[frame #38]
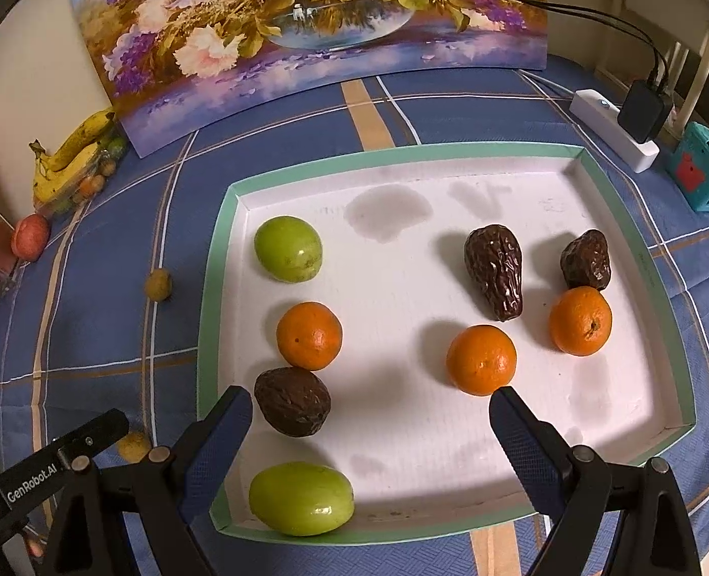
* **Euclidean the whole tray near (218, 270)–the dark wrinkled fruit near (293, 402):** 4.0 inches
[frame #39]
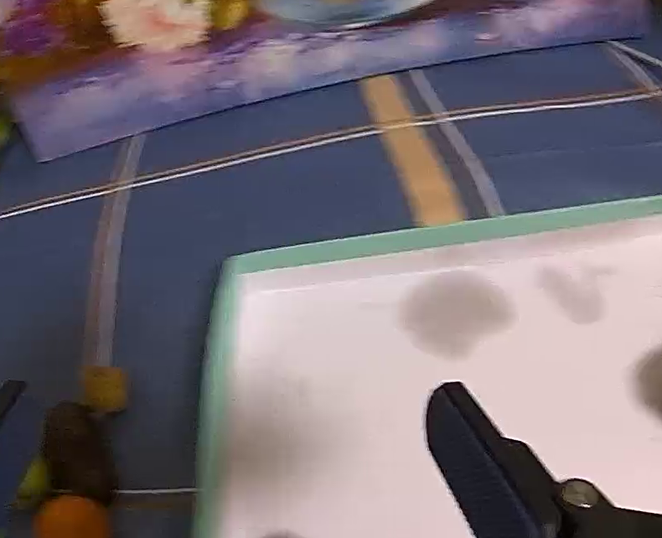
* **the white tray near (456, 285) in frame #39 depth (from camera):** 10.4 inches
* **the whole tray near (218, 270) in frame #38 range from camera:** 7.4 inches
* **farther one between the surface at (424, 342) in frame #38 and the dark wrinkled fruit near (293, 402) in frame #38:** the surface at (424, 342) in frame #38
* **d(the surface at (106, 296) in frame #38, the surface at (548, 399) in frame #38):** 14.3 inches
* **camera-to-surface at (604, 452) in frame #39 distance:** 7.9 inches
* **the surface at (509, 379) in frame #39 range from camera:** 9.1 inches
